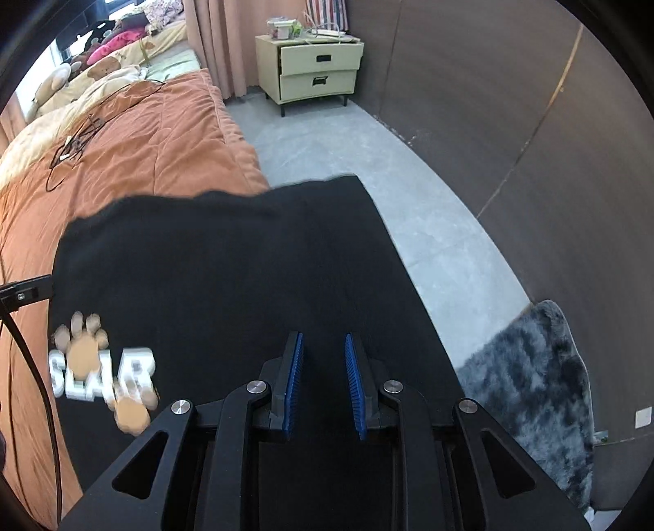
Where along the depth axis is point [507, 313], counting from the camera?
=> 72.9 cm.
